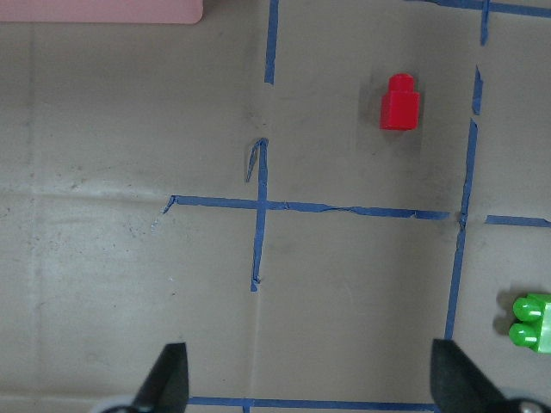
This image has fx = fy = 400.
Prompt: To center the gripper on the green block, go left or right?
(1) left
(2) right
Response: 2

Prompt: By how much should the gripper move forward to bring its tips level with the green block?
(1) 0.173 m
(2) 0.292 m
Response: 2

